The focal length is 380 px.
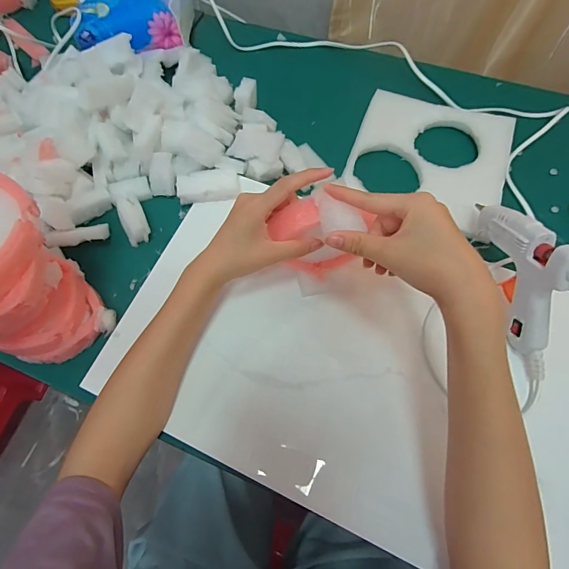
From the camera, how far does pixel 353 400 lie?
0.368 meters

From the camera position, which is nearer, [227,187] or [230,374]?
[230,374]

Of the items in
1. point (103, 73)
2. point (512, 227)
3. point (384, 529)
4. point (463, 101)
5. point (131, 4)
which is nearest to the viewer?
point (384, 529)

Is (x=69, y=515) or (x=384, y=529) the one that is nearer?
(x=69, y=515)

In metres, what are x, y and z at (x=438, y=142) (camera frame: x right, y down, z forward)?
(0.187, -0.175, 0.492)

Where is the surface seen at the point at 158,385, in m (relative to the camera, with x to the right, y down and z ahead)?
(-0.114, 0.090, 0.329)

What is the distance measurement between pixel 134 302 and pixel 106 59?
0.324 metres

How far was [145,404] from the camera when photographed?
323 millimetres

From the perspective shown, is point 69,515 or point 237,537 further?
point 237,537

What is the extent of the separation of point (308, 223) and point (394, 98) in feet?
0.989

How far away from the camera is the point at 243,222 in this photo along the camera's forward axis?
0.327 meters

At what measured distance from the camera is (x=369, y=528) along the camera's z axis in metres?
0.326

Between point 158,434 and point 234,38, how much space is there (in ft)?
1.834

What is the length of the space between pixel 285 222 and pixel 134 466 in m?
0.252

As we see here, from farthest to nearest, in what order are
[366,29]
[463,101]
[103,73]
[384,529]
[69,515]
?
[366,29] → [463,101] → [103,73] → [384,529] → [69,515]

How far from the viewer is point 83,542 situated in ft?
0.823

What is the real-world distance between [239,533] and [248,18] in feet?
2.793

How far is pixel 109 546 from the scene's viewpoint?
268 millimetres

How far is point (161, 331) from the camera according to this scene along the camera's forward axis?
0.327m

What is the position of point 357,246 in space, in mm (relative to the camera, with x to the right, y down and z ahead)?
(52, -28, 289)

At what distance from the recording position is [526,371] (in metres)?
0.382

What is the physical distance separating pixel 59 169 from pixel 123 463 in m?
0.312

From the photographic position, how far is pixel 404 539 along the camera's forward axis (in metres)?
0.324
